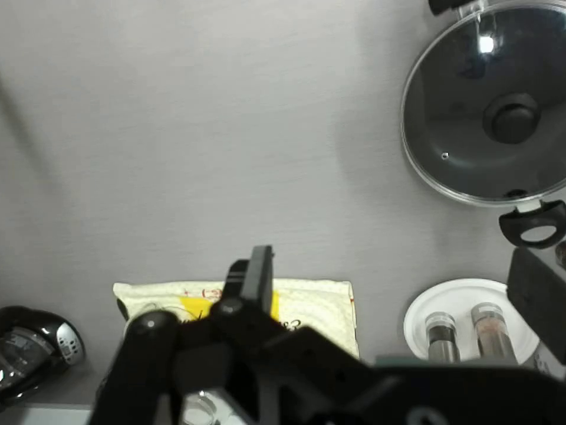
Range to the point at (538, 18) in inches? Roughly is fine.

18 inches.

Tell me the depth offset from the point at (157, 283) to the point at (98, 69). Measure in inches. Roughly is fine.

-8 inches.

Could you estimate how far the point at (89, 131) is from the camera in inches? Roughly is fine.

32 inches.

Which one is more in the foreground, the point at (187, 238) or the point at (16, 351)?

The point at (187, 238).

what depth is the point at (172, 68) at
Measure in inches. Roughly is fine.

28 inches.

